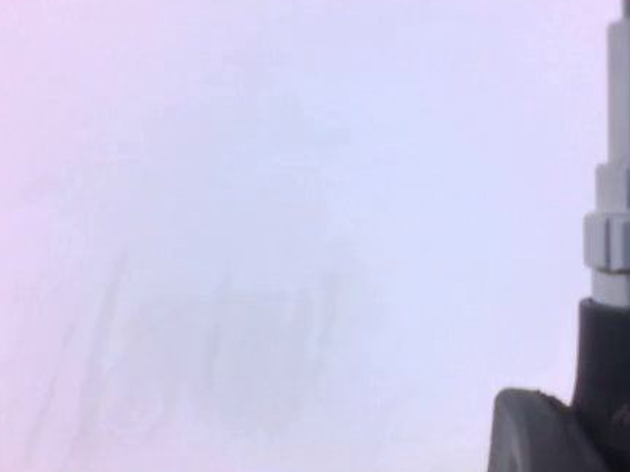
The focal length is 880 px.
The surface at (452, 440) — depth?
roughly 0.506 m
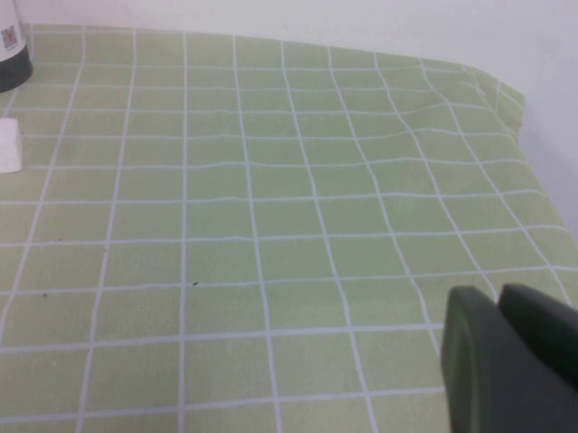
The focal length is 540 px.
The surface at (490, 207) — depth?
roughly 0.425 m
